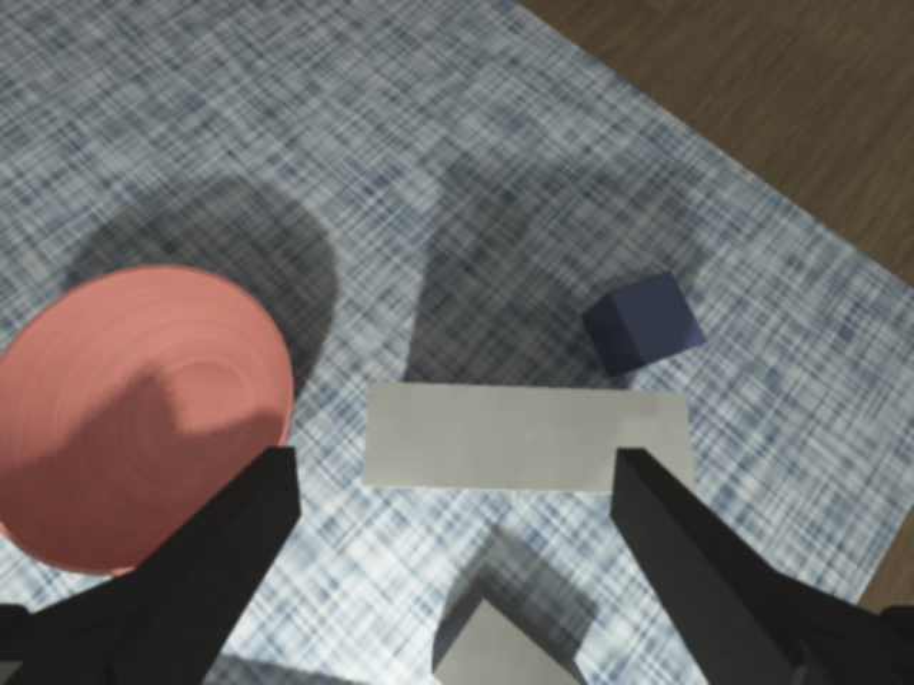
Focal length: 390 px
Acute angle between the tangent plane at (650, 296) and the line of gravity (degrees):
90°
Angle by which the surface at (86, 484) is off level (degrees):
52°
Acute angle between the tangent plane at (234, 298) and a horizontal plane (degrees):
68°
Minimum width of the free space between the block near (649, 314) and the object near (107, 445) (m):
0.220 m
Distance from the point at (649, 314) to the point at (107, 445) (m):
0.396 m
